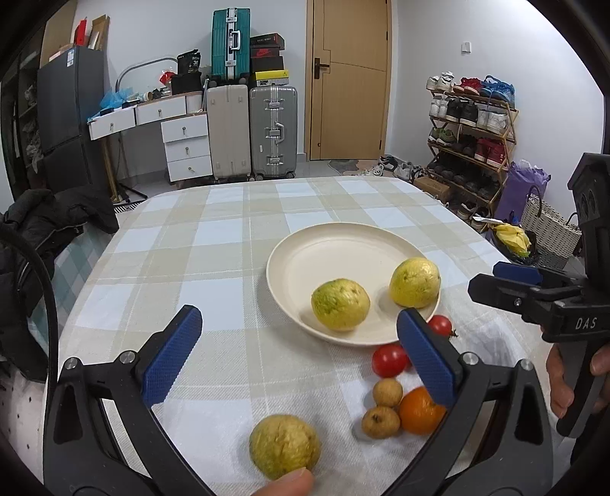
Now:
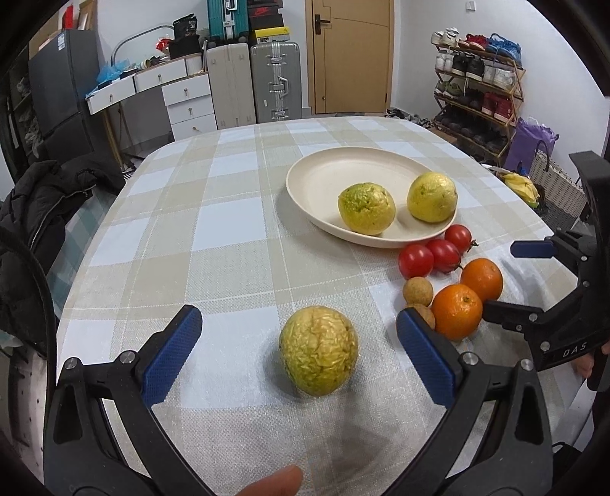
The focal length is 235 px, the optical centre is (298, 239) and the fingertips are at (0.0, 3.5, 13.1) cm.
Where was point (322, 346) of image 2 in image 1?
[284, 455]
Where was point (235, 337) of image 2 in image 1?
[212, 425]
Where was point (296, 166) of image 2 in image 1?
[278, 248]
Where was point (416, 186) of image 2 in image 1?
[399, 271]
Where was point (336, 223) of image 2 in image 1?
[310, 319]
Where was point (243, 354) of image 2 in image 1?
[217, 441]
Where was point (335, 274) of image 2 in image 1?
[309, 370]
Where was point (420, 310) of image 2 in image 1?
[384, 415]
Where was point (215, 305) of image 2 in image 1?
[194, 392]
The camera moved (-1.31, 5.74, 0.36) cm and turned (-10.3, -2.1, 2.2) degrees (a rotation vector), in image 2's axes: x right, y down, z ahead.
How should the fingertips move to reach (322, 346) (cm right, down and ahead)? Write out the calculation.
In image 1: (284, 455)
Lens distortion: too large to triangulate
Depth by eye ≈ 12.1 cm
Right of the camera ≈ 1.3 cm
Down from the camera ≈ 6.0 cm
Offset = (right, down, depth) − fingertips = (1.3, 6.0, 12.1) − (0.0, 3.5, 13.1) = (1.3, 2.5, -1.0) cm
If I closed now, would that point be between the fingertips? no
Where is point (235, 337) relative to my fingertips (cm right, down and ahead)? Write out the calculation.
In image 1: (212, 425)
Lens distortion: too large to triangulate
Depth by eye ≈ 17.7 cm
Right of the camera ≈ -5.2 cm
Down from the camera ≈ 8.1 cm
Offset = (right, down, depth) − fingertips = (-5.2, 8.1, 17.7) − (0.0, 3.5, 13.1) = (-5.2, 4.6, 4.6) cm
If I closed now, would that point be between the fingertips? no
